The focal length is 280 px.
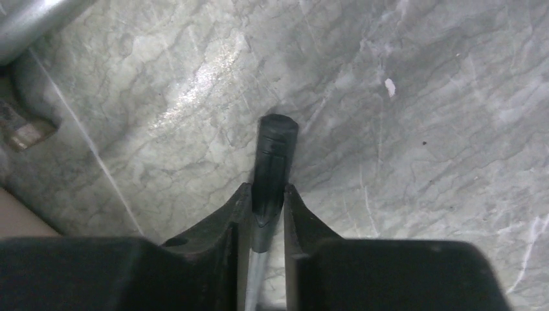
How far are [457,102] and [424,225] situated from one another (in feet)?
0.234

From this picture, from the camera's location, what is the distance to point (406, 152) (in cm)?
13.4

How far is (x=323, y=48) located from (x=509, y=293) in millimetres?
190

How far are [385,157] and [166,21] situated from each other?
0.116 metres

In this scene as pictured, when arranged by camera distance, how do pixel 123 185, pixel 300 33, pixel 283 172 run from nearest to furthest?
pixel 300 33 < pixel 283 172 < pixel 123 185

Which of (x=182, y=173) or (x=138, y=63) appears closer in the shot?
(x=138, y=63)

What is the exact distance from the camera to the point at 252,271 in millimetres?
180

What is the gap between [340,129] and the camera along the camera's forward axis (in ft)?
0.433

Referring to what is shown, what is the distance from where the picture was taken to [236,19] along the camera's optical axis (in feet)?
0.372

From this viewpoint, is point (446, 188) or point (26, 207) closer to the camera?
point (446, 188)

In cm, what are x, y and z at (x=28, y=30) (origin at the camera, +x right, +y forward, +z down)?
(-10.2, 11.3, -5.0)

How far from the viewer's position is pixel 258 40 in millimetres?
116

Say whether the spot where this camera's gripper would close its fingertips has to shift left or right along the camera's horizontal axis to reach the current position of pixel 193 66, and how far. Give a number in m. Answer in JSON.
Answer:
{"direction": "left", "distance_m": 0.032}

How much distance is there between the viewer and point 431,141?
0.130 metres

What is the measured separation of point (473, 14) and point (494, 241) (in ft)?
0.405

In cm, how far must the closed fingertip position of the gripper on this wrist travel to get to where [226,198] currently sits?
2.8

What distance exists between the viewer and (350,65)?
117 mm

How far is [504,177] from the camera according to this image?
13.5 cm

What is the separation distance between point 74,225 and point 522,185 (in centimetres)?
26.3

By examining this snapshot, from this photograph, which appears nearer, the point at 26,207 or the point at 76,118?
the point at 76,118

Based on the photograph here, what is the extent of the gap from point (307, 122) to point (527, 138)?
9.9cm

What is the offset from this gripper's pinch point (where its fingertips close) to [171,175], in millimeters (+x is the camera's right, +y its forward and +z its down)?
(-54, 7, -7)

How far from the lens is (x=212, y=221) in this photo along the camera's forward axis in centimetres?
9.2

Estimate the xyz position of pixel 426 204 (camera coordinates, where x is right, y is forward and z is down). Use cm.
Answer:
(7.8, 14.8, 2.7)

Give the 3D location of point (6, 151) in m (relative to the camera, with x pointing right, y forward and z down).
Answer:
(-0.157, 0.160, -0.001)

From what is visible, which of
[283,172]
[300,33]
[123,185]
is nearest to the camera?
[300,33]

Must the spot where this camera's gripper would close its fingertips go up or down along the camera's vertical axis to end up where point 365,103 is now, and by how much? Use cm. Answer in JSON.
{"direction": "up", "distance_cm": 4.1}
